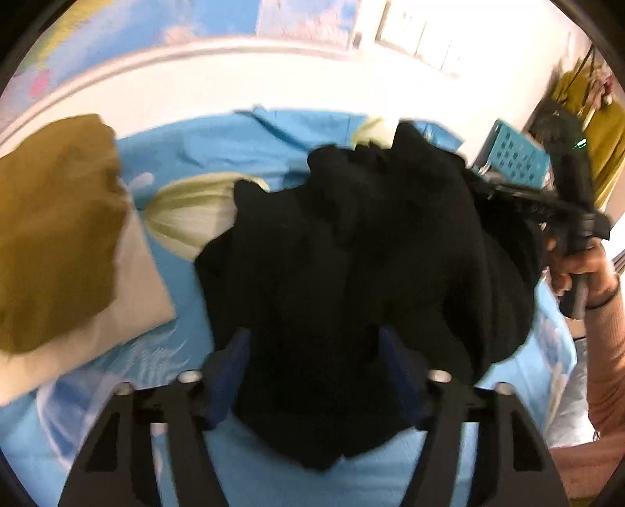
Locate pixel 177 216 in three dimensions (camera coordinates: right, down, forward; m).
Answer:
(-0.125, -0.045, 0.193)

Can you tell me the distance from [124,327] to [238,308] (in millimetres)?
88

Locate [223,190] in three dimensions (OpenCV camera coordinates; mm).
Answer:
(-92, -75, 224)

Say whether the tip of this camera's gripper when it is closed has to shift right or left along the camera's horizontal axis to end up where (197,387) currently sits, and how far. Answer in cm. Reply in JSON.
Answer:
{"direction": "left", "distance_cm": 3.8}

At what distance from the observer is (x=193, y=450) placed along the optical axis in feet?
0.130

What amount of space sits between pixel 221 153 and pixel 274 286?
220mm

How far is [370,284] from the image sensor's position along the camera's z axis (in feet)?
0.397

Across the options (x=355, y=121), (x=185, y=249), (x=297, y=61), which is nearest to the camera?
(x=185, y=249)

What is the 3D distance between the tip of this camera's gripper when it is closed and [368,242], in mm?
58

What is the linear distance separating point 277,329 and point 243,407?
52 millimetres

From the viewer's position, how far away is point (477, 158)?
65.3 cm

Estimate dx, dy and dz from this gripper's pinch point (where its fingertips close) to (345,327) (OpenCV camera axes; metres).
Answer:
(0.016, -0.004, -0.015)

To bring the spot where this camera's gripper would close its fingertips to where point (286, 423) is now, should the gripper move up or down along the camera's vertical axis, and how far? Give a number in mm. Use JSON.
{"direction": "down", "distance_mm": 53}

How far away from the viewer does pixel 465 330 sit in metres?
0.106

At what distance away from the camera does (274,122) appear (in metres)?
0.274

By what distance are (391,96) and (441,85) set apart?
143 mm

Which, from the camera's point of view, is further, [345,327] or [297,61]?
[297,61]

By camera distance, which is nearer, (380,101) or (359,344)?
(359,344)

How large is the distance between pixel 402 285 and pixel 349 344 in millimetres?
40

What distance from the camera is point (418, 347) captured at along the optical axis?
4.18 inches

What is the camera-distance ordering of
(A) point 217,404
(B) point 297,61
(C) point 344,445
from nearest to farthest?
(A) point 217,404, (C) point 344,445, (B) point 297,61

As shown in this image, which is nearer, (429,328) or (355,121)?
(429,328)

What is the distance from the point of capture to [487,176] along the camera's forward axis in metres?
0.649

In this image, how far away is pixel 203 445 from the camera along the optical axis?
0.143 feet

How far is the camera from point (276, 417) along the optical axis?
0.366ft

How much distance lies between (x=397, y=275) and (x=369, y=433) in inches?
3.47

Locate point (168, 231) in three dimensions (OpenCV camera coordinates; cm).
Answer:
(-12.9, -3.0, 18.5)
